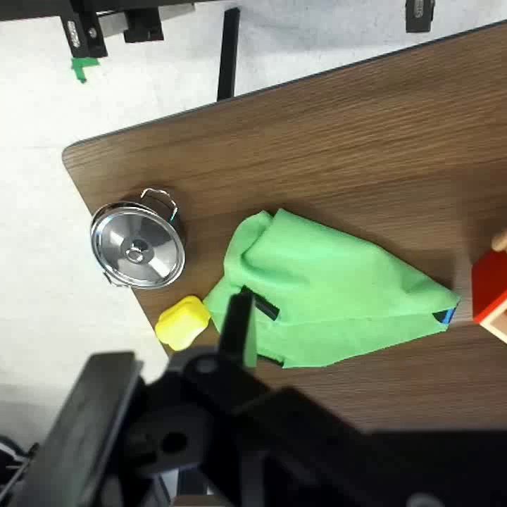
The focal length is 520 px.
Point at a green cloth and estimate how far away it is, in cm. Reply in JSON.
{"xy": [358, 301], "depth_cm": 51.6}
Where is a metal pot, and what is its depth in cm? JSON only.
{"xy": [136, 224], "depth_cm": 51.5}
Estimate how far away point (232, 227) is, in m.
0.535
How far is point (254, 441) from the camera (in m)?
0.090
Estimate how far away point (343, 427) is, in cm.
8.7
